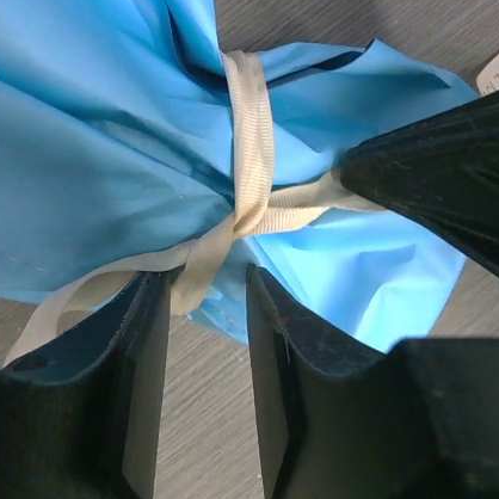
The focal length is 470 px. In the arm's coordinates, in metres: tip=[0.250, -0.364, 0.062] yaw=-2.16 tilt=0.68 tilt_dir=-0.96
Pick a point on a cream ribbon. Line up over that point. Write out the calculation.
Cream ribbon: at (251, 143)
Going straight down, the gripper lands at: (206, 274)
Offset right in the image ≈ 0.010 m
Offset up in the image ≈ 0.042 m
Image right, in the arm's axes = (cos(yaw), sin(yaw)) = (cos(-2.16), sin(-2.16)) = (-0.556, -0.831)
Image up, in the arm's axes = (-sin(yaw), cos(yaw)) = (0.831, -0.556)
Move = offset right * image right + offset up * image up = 0.010 * (-0.556, -0.831) + 0.042 * (0.831, -0.556) = (0.029, -0.032) m
New position = tip + move = (0.250, -0.364) + (0.029, -0.032) = (0.279, -0.396) m
Distance to move = sqrt(0.029^2 + (-0.032)^2) = 0.043 m
Lined up already (within 0.02 m)? 0.043 >= 0.02, so no
